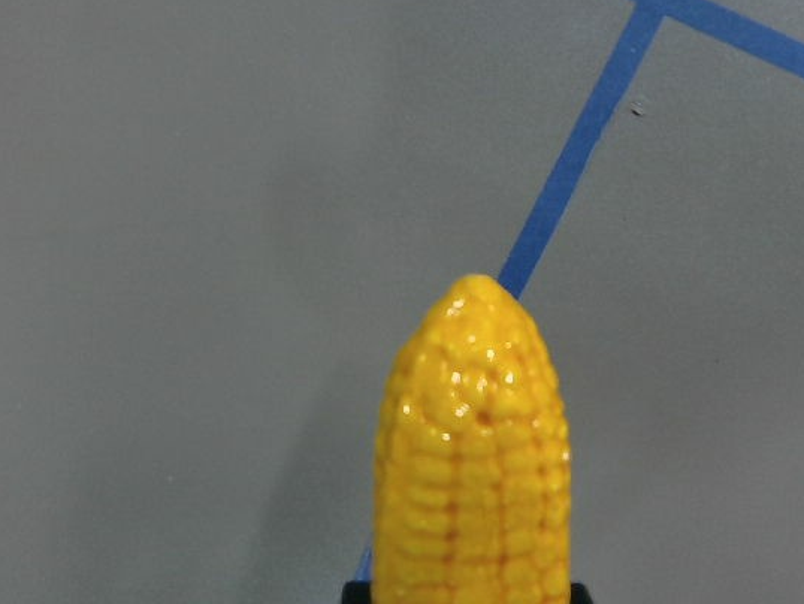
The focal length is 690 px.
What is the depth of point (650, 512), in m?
0.243
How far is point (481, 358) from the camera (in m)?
0.136
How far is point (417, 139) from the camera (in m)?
0.243
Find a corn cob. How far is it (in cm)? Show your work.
Position in the image: (471, 468)
Edge pixels: (376, 438), (566, 441)
Size in the image = √((566 - 376)² + (441 - 438)²) = 190 px
Physical size ≈ 3.8 cm
Depth = focal length × physical size / size in the image = 690 × 3.8 / 190 = 13.8 cm
